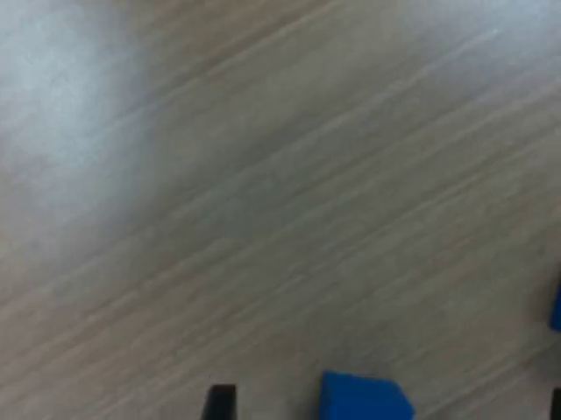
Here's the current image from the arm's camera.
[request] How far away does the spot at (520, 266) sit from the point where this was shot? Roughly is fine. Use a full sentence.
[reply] Seen from the camera, the spot at (520, 266) lies at a depth of 19 cm.
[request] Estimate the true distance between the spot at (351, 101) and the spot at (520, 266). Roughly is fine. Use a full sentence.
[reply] The distance from the spot at (351, 101) to the spot at (520, 266) is 8 cm.
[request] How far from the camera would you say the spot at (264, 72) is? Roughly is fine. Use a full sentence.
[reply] Relative to the camera, the spot at (264, 72) sits at a depth of 19 cm.
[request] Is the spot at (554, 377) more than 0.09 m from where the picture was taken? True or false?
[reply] True
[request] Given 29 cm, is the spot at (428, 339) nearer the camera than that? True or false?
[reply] True
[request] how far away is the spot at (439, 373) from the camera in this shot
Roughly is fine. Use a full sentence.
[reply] The spot at (439, 373) lies at roughly 18 cm from the camera.
